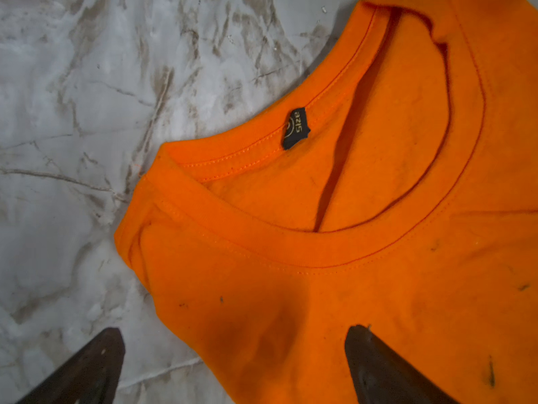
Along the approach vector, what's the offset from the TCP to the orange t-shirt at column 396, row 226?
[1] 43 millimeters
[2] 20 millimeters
1
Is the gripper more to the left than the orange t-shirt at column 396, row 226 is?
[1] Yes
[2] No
1
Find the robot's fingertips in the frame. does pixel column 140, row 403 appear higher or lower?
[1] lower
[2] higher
1
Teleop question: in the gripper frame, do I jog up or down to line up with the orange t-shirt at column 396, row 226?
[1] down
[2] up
2
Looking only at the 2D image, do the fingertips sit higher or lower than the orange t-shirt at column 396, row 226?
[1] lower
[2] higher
1
